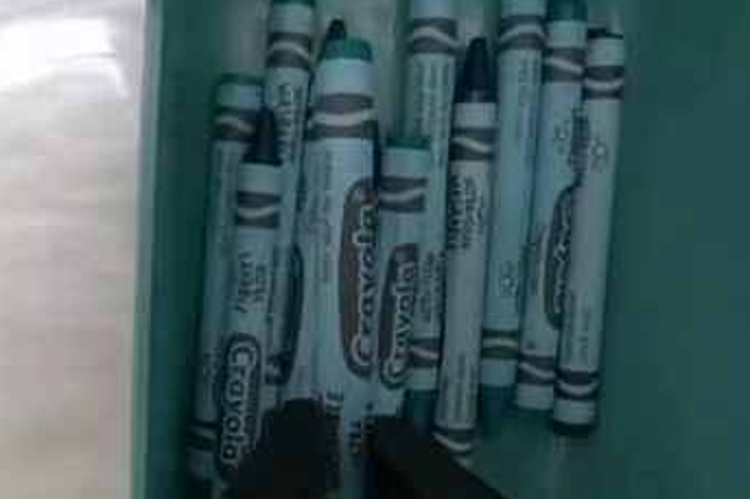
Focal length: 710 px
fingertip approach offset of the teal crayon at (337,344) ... 0.018m
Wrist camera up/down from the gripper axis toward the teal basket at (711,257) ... up
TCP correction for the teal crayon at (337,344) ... left by 0.001m and up by 0.009m
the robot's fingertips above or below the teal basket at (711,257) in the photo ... below
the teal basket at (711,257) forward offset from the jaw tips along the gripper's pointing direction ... 0.024m
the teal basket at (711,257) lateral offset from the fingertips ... right by 0.065m
